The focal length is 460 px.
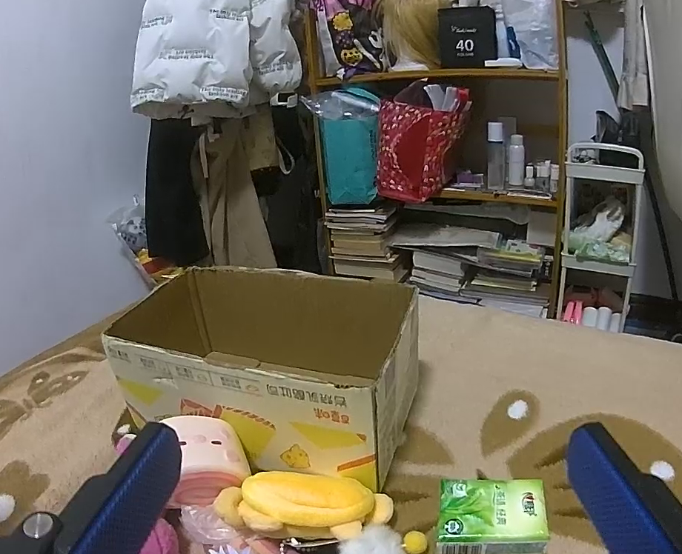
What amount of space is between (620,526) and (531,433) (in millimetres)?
323

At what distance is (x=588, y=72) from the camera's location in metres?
1.090

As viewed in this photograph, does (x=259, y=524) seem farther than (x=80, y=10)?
No

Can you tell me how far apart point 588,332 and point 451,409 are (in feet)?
0.773

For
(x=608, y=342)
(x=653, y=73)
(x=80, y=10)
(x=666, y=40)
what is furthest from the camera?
(x=80, y=10)

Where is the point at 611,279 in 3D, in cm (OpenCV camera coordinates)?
(77.0, 0.2, 114.3)

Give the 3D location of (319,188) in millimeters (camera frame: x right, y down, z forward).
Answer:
(-64, -264, 1347)

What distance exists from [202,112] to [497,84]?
0.834 metres

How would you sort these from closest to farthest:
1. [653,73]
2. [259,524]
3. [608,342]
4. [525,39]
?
1. [259,524]
2. [608,342]
3. [653,73]
4. [525,39]

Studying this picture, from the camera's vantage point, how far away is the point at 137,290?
1.489 meters

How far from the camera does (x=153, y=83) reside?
955 millimetres

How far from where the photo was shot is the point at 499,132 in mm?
1094

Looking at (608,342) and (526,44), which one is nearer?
(608,342)

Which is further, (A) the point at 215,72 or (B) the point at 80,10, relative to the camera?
(B) the point at 80,10

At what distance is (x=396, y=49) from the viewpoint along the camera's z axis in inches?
45.60

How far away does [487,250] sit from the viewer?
1.199 metres

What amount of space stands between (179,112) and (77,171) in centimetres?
43.4

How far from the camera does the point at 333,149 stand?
121.4cm

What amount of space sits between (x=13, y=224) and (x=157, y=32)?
68.8 centimetres

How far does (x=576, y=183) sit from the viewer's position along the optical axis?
104.0 centimetres

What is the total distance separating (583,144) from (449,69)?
0.379 metres

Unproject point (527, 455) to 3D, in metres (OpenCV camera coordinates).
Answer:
(0.153, 0.148, 0.336)

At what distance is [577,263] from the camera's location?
102.8 centimetres
